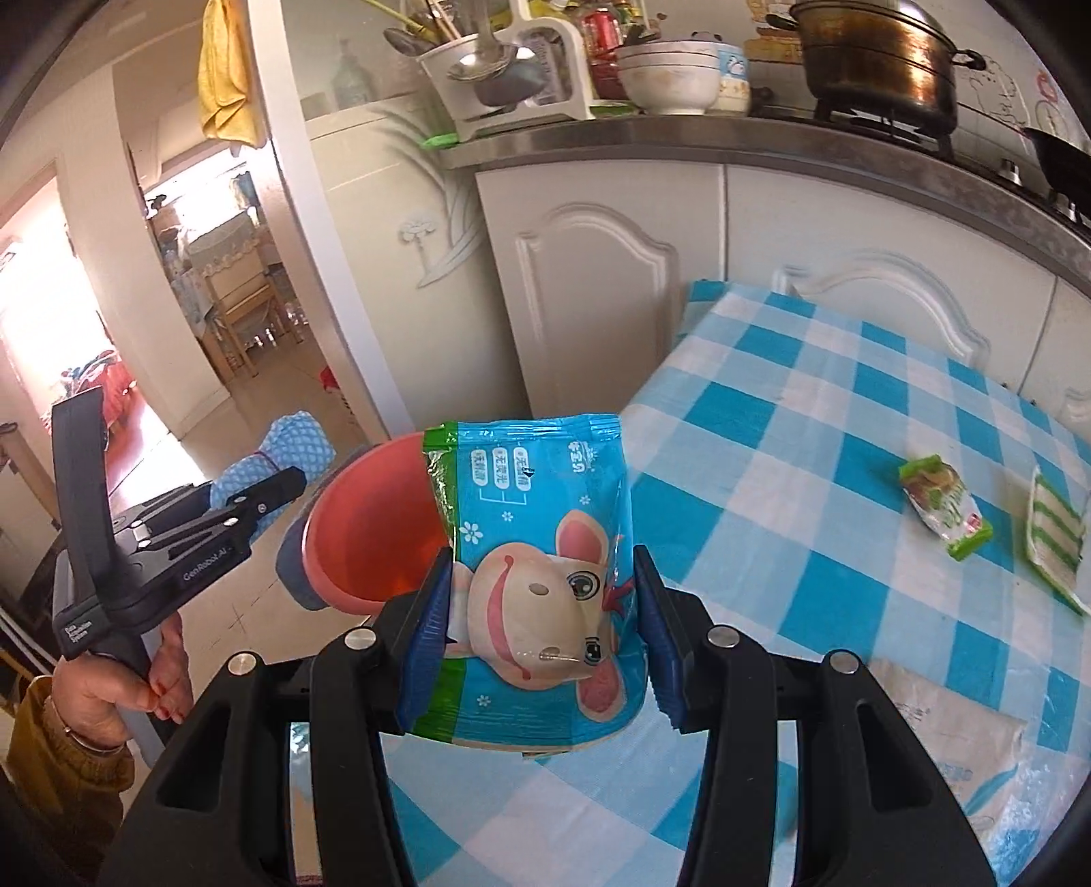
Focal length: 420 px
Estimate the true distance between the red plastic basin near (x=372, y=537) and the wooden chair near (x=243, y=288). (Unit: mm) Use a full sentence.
The straight-line distance between the red plastic basin near (x=372, y=537) and the wooden chair near (x=243, y=288) is 2255 mm.
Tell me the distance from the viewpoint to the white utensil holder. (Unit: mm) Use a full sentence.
As far as I can tell, the white utensil holder is 476 mm from the camera.
